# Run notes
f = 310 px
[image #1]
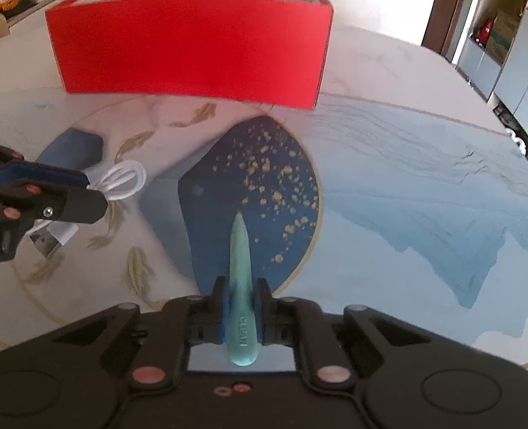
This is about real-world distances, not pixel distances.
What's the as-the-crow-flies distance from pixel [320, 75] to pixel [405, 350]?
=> 25 cm.
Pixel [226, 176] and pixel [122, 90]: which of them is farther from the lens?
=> Pixel [122, 90].
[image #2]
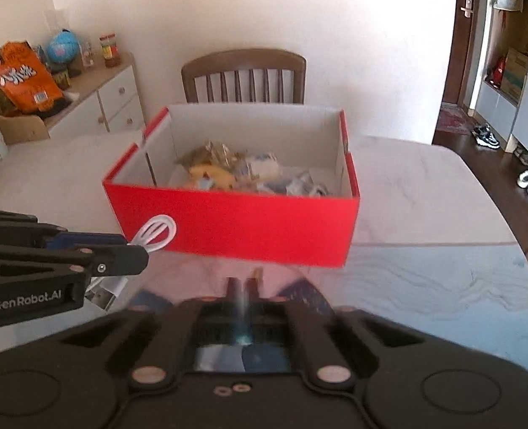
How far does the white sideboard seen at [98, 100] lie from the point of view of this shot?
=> 87 cm.
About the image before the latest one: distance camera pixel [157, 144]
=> 24 cm.
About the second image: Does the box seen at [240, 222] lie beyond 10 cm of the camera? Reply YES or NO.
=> YES.
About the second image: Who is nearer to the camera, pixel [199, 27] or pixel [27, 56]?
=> Pixel [27, 56].
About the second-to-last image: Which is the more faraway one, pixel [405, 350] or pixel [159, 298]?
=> Pixel [159, 298].
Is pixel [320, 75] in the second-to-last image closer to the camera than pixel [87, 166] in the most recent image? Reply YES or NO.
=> YES.
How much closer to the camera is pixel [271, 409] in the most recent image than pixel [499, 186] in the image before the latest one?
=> 21 cm.
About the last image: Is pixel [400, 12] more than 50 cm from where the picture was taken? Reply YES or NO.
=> YES.
